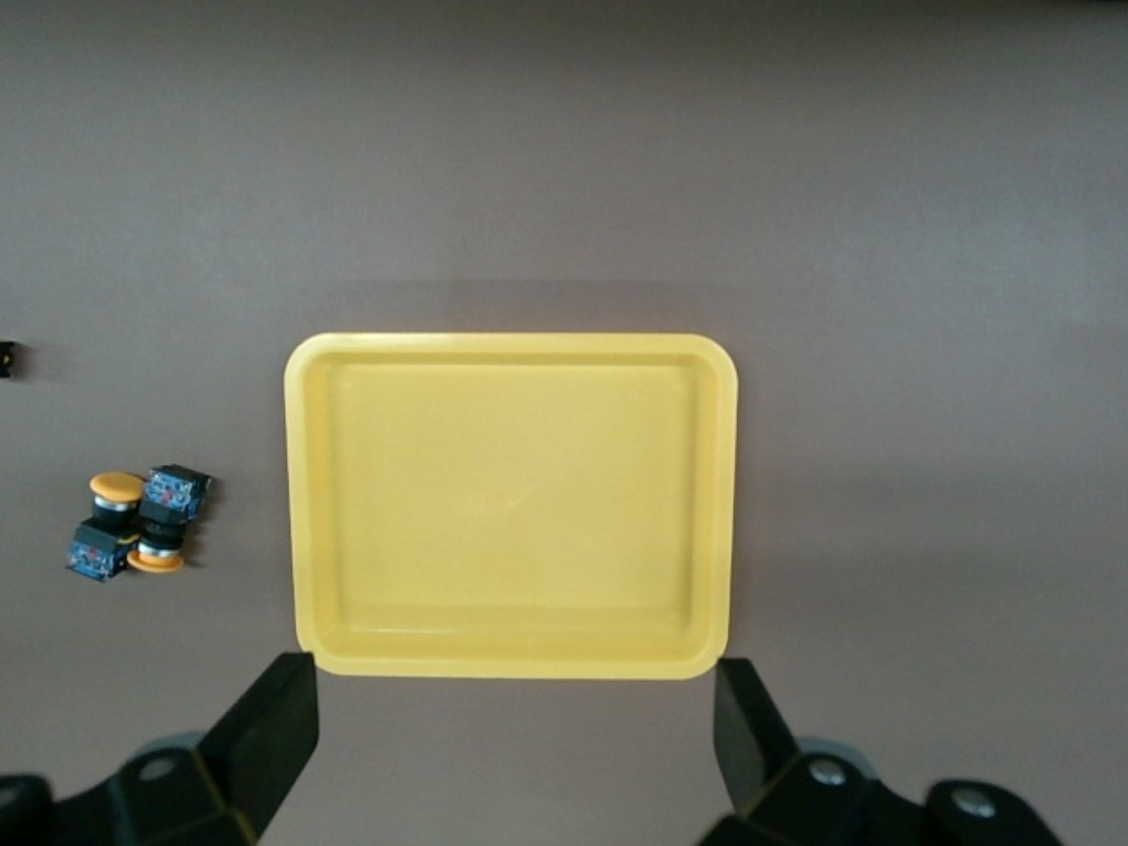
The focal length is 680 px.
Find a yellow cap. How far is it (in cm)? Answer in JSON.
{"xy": [118, 489], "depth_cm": 52.2}
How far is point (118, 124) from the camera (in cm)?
51.1
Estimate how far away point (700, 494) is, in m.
0.531
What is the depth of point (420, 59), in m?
0.502
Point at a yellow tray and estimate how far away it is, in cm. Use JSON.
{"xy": [512, 501], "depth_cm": 53.8}
